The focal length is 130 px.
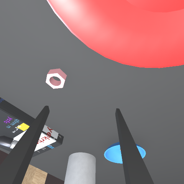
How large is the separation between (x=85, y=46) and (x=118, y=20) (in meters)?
0.049

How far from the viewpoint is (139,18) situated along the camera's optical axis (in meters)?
0.135

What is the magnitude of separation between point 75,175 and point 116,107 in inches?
8.17

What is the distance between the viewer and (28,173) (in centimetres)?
171.0

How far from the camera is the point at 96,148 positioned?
32.9 cm

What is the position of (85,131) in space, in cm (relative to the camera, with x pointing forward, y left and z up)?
(28.2, 1.5, -9.0)

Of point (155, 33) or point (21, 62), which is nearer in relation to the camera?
point (155, 33)

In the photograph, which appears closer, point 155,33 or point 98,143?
point 155,33

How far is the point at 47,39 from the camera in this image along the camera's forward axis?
159mm

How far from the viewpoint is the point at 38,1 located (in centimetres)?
13.5

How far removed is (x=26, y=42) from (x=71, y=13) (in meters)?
0.077

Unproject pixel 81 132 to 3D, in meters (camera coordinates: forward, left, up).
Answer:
(0.284, 0.025, -0.091)

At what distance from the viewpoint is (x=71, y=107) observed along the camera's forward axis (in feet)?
0.769

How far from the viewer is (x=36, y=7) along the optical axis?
0.138 meters

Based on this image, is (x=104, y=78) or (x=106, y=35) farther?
(x=104, y=78)

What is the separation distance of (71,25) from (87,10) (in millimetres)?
21

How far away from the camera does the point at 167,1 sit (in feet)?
0.414
